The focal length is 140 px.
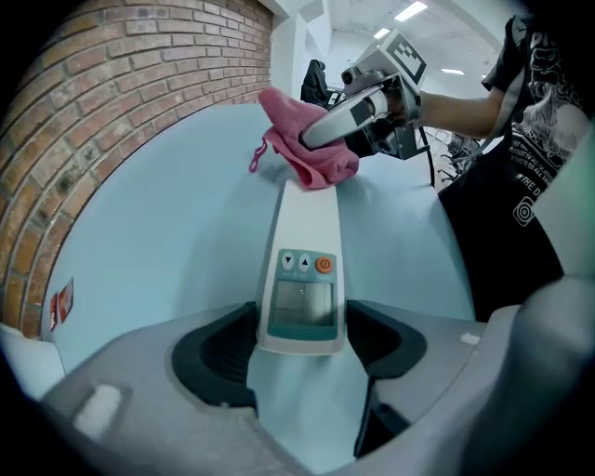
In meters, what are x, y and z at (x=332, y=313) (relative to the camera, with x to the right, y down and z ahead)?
(0.022, 0.056, 0.091)

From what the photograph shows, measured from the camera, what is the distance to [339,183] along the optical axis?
17.7 centimetres

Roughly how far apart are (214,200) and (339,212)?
14.1 centimetres

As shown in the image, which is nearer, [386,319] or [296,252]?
[386,319]

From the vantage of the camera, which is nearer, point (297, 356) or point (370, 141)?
point (297, 356)

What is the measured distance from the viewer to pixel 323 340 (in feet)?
0.243

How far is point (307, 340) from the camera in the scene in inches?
2.89

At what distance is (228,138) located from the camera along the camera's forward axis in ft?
0.742

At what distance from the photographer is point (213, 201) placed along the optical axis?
0.142 meters

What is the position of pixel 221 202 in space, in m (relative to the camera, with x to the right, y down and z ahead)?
(-0.088, -0.036, 0.142)

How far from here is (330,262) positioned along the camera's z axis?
101 mm

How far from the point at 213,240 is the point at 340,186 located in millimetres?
159

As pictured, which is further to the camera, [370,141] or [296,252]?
[370,141]

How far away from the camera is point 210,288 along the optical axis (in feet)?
0.317

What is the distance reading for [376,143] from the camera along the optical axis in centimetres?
16.2

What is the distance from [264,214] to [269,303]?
0.084 meters

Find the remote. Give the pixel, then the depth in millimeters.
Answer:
(306, 243), 107 millimeters

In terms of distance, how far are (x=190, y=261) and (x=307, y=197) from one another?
0.126 meters
